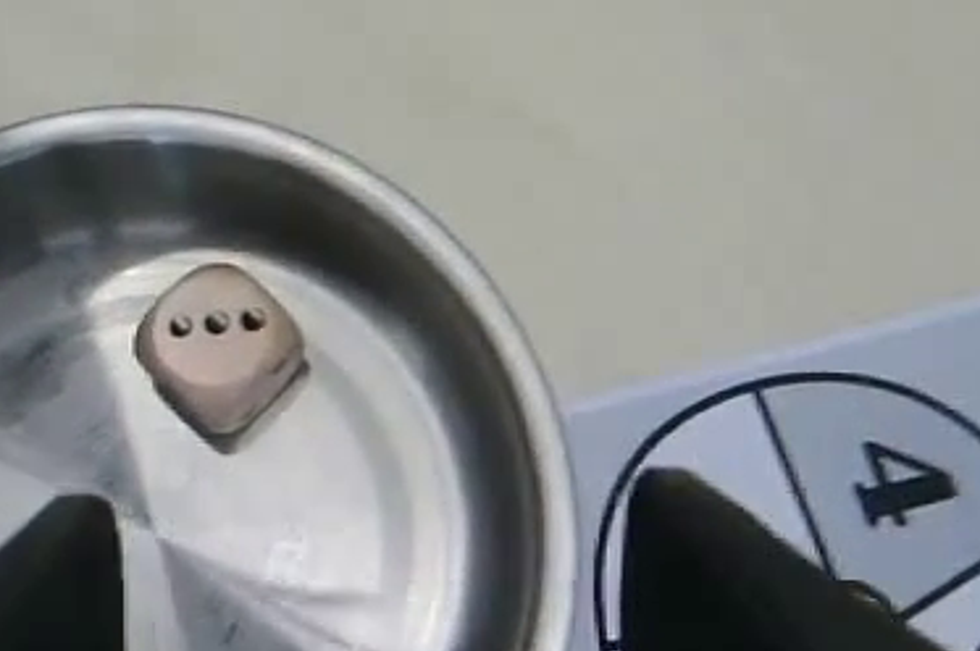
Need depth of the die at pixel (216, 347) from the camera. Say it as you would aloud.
Eleven inches
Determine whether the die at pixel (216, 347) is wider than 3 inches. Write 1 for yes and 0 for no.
0
